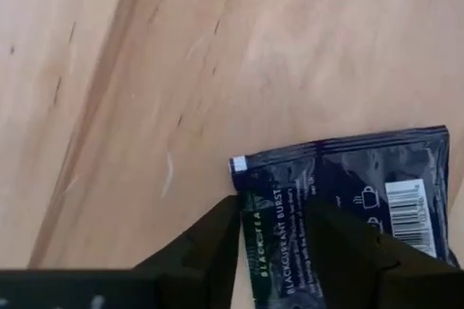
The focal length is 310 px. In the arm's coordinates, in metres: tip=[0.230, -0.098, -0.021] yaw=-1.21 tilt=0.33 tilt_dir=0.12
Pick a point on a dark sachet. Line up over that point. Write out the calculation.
Dark sachet: at (377, 173)
Spot straight below the gripper: (273, 210)
Offset right in the image ≈ 0.029 m
Offset up in the image ≈ 0.014 m
Image right, in the arm's axes = (cos(yaw), sin(yaw)) = (cos(-1.21), sin(-1.21)) = (0.353, -0.936)
Image up, in the arm's axes = (-sin(yaw), cos(yaw)) = (0.936, 0.353)
Move = offset right × image right + offset up × image up = 0.029 × (0.353, -0.936) + 0.014 × (0.936, 0.353) = (0.023, -0.022) m
Target = tip + move = (0.230, -0.098) + (0.023, -0.022) = (0.253, -0.120) m
Length of the move = √(0.023² + (-0.022)²) = 0.032 m
Lined up before moving (within 0.02 m)? 0.032 ≥ 0.02, so no
